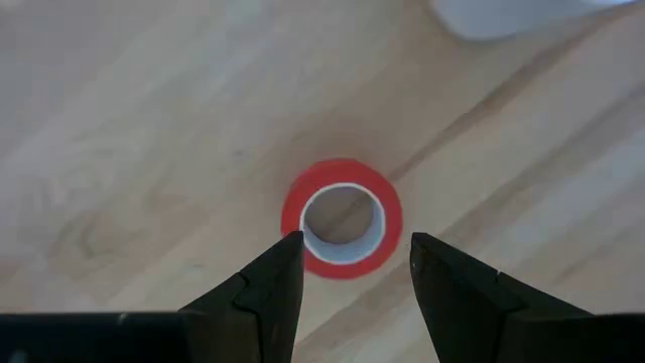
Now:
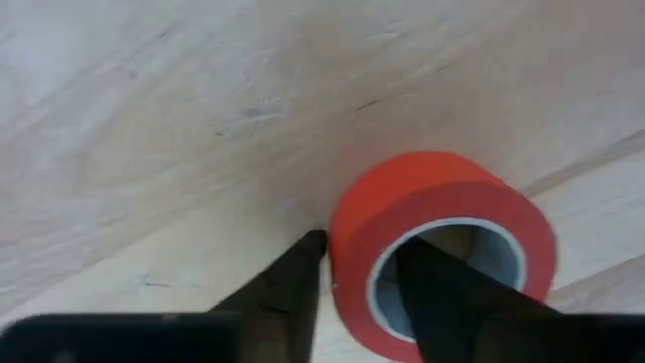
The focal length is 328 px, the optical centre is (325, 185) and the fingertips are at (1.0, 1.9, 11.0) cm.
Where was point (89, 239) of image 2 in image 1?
[156, 242]
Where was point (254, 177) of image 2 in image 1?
[244, 185]
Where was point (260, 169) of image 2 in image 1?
[246, 181]
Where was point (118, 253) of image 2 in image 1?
[175, 247]
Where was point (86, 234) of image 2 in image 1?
[154, 239]
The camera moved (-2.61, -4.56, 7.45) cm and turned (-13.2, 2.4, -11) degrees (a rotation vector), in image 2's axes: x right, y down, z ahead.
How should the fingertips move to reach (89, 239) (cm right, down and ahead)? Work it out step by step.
In image 1: (156, 242)
Lens distortion: small
With the camera's turn undone = (156, 242) rotated by (13.2, -2.4, 11) degrees = (138, 131)
Disparity in y = 131 - 239 = -108 px
Pixels from centre = 131 - 185 = -54 px
Depth = (focal length * move down - pixels from centre * move ahead) / disparity = (328 * (-4.56) - (-54) * 7.45) / (-108) = (-1495.68 - (-402.3)) / (-108) = -1093.38 / (-108) = 10.1 cm
Right of the camera = (x - centre x) * depth / focal length = (89 - 325) * 10.1 / 328 = -7.3 cm
Down from the camera = (y - centre y) * depth / focal length = (239 - 185) * 10.1 / 328 = 1.7 cm
Offset = (right, down, depth) - fingertips = (-7.3, 1.7, 10.1) - (1.0, 1.9, 11.0) = (-8.3, -0.2, -0.9) cm
Between the fingers? no
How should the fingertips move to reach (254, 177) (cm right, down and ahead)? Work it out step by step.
In image 1: (244, 185)
Lens distortion: small
With the camera's turn undone = (244, 185) rotated by (13.2, -2.4, 11) degrees = (235, 90)
Disparity in y = 90 - 177 = -87 px
Pixels from centre = 90 - 185 = -95 px
Depth = (focal length * move down - pixels from centre * move ahead) / disparity = (328 * (-4.56) - (-95) * 7.45) / (-87) = (-1495.68 - (-707.75)) / (-87) = -787.93 / (-87) = 9.1 cm
Right of the camera = (x - centre x) * depth / focal length = (254 - 325) * 9.1 / 328 = -2.0 cm
Down from the camera = (y - centre y) * depth / focal length = (177 - 185) * 9.1 / 328 = -0.2 cm
Offset = (right, down, depth) - fingertips = (-2.0, -0.2, 9.1) - (1.0, 1.9, 11.0) = (-3.0, -2.1, -1.9) cm
Between the fingers? no
